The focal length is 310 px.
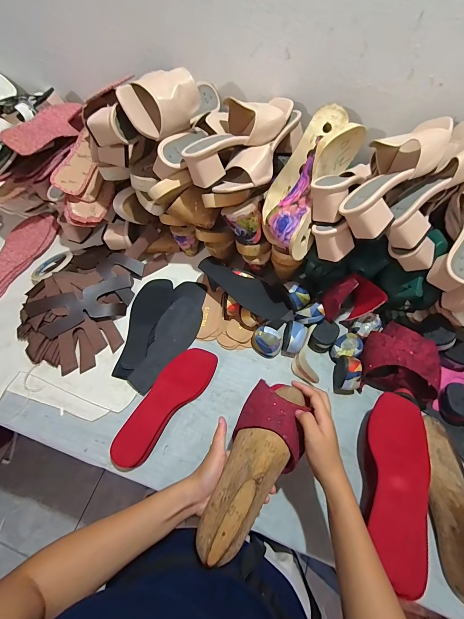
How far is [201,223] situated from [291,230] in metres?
0.20

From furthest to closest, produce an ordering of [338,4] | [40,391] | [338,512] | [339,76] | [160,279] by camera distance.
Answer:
[160,279]
[40,391]
[339,76]
[338,4]
[338,512]

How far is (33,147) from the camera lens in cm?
61.3

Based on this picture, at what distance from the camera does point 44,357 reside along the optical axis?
0.61 m

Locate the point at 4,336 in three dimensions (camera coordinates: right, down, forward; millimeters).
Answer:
(-468, 56, 634)

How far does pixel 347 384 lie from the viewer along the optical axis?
0.56 m

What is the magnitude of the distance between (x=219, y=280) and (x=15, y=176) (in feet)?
1.65

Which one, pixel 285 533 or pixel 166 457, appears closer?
pixel 285 533

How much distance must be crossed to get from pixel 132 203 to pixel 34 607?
0.60 metres

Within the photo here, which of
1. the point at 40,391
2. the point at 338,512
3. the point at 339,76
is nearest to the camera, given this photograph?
the point at 338,512

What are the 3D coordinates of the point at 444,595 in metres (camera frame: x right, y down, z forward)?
(0.314, 0.423, 0.455)

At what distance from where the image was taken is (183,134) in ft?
1.79

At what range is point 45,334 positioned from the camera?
617 mm

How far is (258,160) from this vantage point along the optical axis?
1.650 ft

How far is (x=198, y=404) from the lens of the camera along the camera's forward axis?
0.58 metres

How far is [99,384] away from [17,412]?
0.15 m

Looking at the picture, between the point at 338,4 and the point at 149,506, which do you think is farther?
the point at 338,4

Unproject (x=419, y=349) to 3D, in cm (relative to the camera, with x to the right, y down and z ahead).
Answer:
(32.9, 7.0, 54.1)

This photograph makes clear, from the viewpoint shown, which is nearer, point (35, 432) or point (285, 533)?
point (285, 533)

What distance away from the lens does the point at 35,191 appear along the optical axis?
2.433ft

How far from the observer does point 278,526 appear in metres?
0.48

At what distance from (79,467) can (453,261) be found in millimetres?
1413
